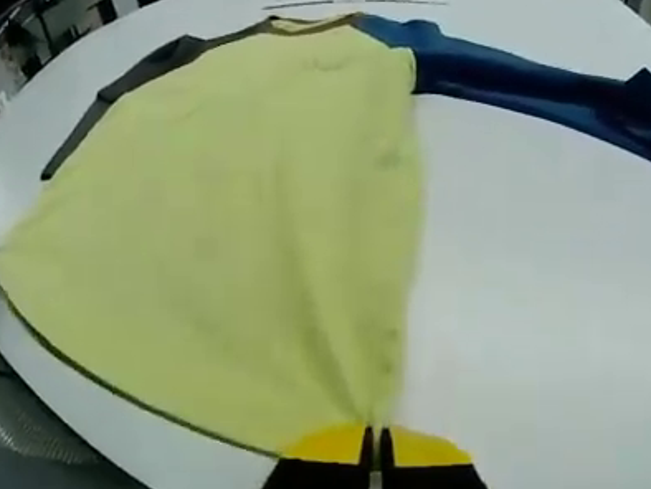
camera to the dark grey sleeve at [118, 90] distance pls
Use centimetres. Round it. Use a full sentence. The z-distance from the camera to the dark grey sleeve at [118, 90] is 37 centimetres.
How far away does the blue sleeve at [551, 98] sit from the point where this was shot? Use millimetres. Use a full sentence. Measured from the camera, the blue sleeve at [551, 98] is 212 millimetres away.
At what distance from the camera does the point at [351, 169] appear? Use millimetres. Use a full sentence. The point at [351, 169] lies at roughly 190 millimetres from the camera.
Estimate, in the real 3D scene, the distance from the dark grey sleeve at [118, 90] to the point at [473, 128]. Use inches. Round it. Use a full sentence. The 3D distance between the dark grey sleeve at [118, 90] and the point at [473, 128] comes to 17 inches.
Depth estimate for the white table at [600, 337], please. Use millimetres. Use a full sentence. The white table at [600, 337] is at a depth of 110 millimetres.
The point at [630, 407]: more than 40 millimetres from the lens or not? Yep.
